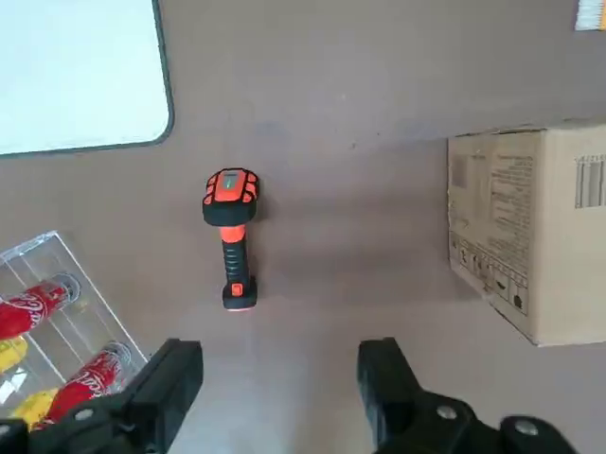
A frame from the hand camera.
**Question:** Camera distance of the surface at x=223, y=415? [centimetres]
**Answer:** 64.2 centimetres.

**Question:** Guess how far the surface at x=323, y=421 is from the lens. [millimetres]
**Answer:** 641 millimetres.

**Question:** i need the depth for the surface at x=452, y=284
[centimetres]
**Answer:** 57.5 centimetres.

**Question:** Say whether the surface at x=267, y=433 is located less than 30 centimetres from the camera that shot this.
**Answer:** No.

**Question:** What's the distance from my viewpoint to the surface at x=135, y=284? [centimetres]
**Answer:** 58.7 centimetres.

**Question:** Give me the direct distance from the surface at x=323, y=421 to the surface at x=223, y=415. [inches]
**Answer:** 6.9 inches.

